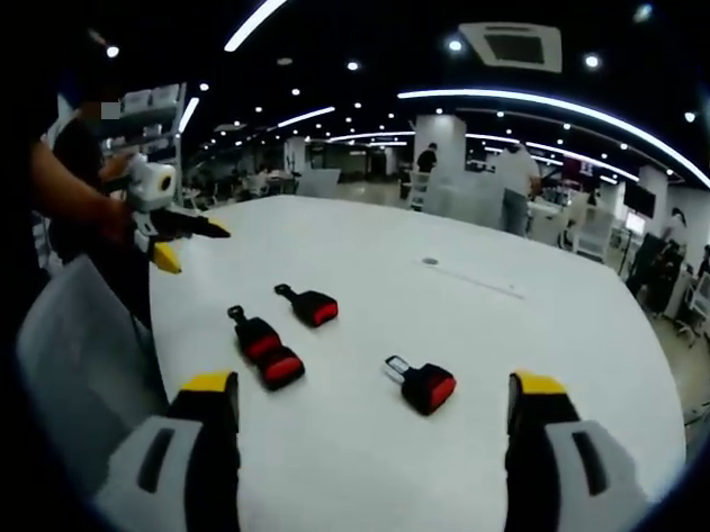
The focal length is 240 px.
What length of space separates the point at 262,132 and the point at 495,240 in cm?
660.4

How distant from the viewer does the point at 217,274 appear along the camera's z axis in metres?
0.508

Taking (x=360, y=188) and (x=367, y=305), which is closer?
(x=367, y=305)

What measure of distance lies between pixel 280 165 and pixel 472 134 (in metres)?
5.212

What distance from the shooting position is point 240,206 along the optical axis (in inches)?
58.37

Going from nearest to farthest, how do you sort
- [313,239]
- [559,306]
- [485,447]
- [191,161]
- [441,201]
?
[485,447] < [559,306] < [313,239] < [441,201] < [191,161]

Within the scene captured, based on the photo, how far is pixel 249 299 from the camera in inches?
16.39

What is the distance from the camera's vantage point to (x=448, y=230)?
34.88 inches

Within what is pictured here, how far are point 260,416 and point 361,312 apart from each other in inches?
9.21

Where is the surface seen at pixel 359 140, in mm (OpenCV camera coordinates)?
(96, -3454, 5869)

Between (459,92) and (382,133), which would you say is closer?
(459,92)

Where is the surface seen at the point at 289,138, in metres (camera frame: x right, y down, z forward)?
(-1.834, -3.531, 5.761)

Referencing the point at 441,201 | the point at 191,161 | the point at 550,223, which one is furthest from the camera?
the point at 191,161

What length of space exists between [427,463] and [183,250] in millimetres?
888

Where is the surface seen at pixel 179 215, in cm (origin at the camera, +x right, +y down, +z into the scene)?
(-27.0, -7.9, 28.7)

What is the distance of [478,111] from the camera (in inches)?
152.40

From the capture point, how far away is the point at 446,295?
1.429 ft

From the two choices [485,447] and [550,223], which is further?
[550,223]

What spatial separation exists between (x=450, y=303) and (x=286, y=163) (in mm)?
6464

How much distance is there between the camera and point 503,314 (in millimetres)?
365

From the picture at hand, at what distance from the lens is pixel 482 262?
590mm

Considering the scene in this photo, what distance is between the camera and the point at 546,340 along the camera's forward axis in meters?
0.287

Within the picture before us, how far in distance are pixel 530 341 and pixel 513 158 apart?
267.3 centimetres
